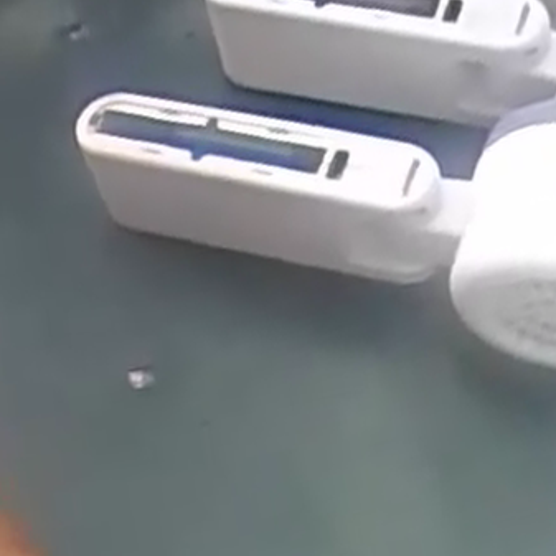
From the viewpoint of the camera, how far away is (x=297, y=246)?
1.230ft

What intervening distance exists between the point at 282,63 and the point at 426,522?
14.6 centimetres

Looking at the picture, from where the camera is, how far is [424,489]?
0.351 metres

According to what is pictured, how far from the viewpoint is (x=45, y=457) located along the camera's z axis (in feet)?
1.224

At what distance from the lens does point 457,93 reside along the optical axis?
1.291 feet

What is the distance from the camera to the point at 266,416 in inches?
14.51

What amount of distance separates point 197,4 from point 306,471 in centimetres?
16.7

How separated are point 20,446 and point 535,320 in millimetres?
149

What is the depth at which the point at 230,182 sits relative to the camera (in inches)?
14.27

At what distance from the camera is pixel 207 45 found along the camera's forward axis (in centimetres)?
43.8

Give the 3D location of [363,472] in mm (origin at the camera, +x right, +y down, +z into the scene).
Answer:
(23, 53, 356)

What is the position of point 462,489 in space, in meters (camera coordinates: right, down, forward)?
(0.049, 0.056, 0.351)

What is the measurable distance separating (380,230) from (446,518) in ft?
0.259

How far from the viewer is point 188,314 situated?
38.5 centimetres

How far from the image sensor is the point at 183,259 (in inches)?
15.63

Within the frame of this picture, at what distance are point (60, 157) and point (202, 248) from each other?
61 millimetres

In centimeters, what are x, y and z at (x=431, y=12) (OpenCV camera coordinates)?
(4.4, -7.6, 38.1)

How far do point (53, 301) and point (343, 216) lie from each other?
0.098m
